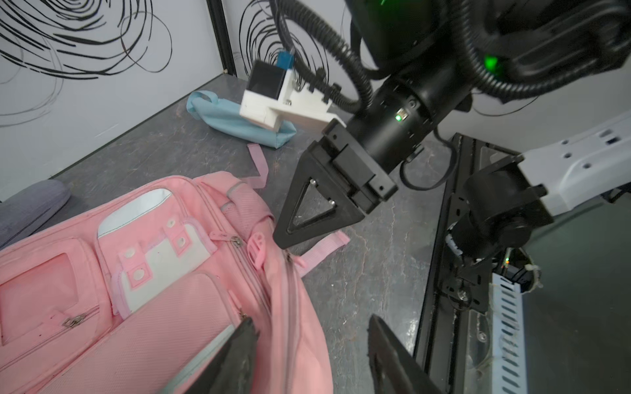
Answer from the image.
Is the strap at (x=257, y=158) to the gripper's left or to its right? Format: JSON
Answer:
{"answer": "left"}
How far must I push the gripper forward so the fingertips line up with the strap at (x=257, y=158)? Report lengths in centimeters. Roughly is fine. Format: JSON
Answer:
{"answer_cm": 41}
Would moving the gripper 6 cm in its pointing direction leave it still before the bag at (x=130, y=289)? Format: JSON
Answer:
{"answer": true}
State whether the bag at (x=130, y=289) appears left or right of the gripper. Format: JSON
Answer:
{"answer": "left"}
